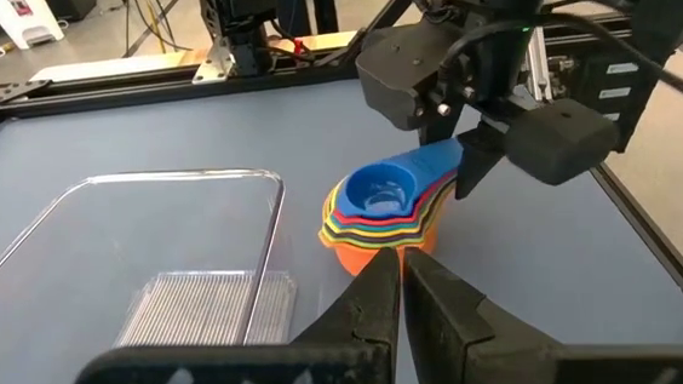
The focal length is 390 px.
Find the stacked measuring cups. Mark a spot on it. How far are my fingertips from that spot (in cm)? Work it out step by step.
Where the fingertips would meet: at (400, 263), depth ≈ 11.0 cm
Stacked measuring cups: at (379, 216), depth ≈ 28.2 cm
Forward = object depth - fingertip depth = 28.2 - 11.0 = 17.2 cm
Right of the fingertips ≈ 0.1 cm
Down from the fingertips ≈ -0.4 cm
Total distance = sqrt(forward^2 + right^2 + down^2) = sqrt(17.2^2 + 0.1^2 + (-0.4)^2) = 17.2 cm
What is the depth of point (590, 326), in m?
0.26
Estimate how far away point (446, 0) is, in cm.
22.7
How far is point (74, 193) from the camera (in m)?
0.25
